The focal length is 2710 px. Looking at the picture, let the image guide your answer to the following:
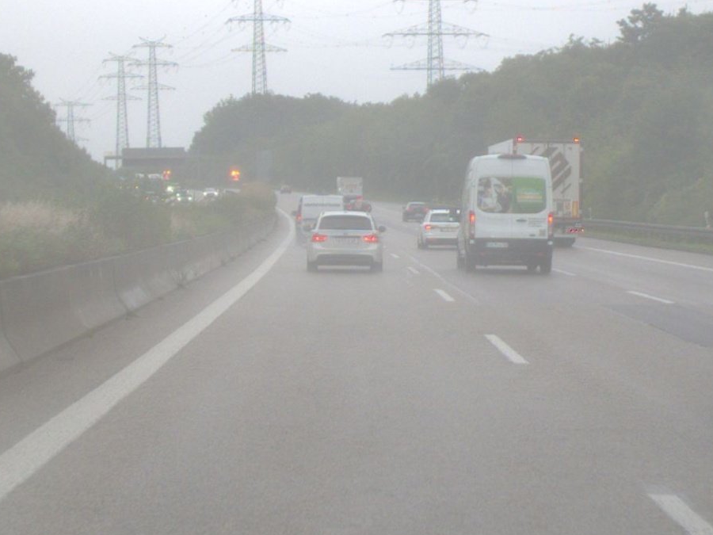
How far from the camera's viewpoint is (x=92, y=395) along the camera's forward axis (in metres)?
22.2

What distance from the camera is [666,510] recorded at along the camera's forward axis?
46.4 feet

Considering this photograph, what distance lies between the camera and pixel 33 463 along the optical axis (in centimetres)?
1644

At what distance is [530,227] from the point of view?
61.2 meters

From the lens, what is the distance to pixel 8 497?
14.6 m

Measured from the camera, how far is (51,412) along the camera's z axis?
20.1 metres

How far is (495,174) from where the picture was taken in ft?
201
